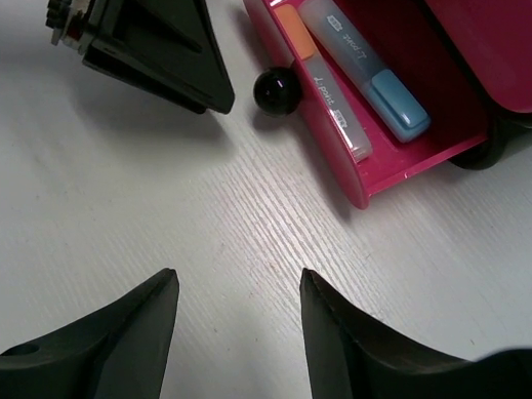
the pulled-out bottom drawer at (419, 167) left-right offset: 10 centimeters right
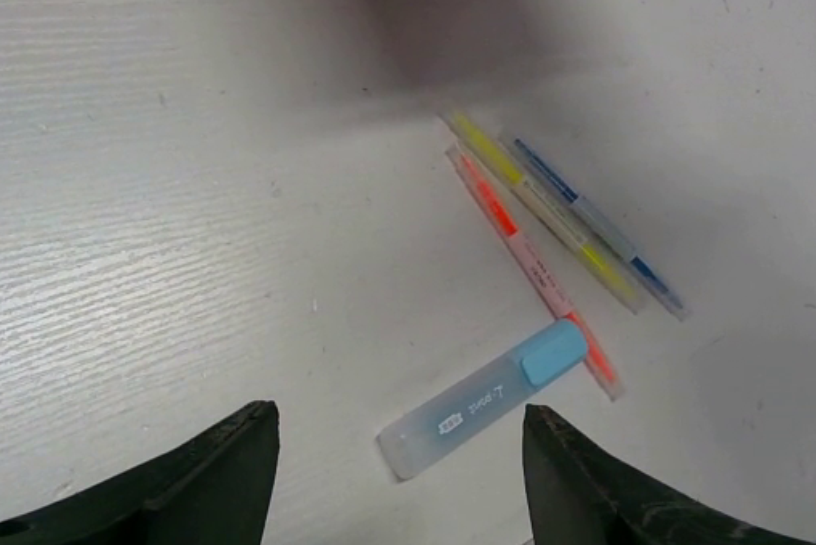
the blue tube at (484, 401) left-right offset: 3 centimeters right
